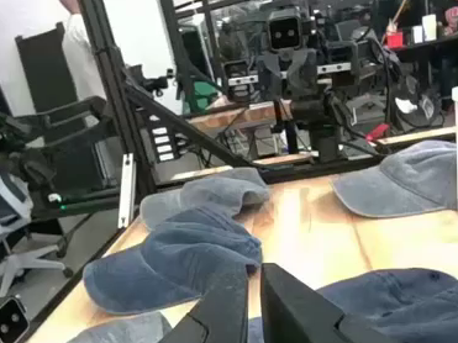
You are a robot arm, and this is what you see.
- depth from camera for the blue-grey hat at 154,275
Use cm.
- 46.4 cm
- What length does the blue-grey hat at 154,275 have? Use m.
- 0.206 m
